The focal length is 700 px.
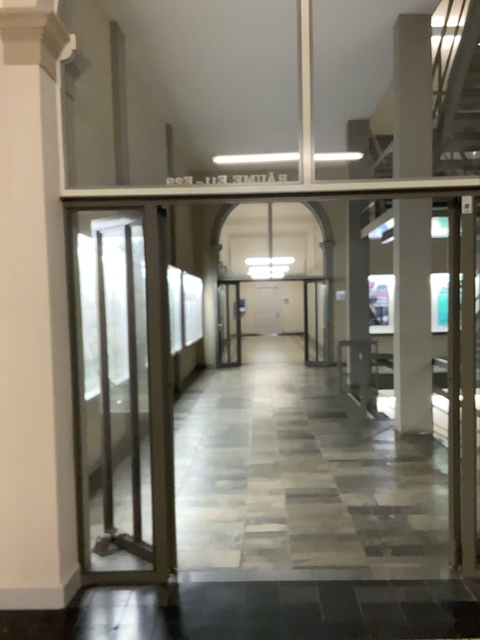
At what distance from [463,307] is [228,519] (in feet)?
7.26

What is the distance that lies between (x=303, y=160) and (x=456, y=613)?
2459mm

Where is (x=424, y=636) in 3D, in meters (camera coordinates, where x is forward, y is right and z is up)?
(3.14, 0.84, -1.45)

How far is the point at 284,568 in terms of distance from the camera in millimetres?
4010

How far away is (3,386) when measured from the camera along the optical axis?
3.55 m

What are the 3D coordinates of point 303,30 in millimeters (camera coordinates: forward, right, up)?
(3775, 338, 1532)

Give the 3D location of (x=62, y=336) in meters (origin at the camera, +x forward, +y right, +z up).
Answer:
(3.77, -0.95, -0.09)

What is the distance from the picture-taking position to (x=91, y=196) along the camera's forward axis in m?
3.82

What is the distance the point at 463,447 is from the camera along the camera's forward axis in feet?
12.6

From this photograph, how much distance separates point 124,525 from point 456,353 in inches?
93.5

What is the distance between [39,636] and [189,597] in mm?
773

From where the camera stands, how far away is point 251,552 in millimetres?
4279

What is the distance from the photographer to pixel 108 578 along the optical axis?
3864mm

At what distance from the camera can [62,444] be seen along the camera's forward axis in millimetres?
3696

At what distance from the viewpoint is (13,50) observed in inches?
139

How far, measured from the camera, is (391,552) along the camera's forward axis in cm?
423
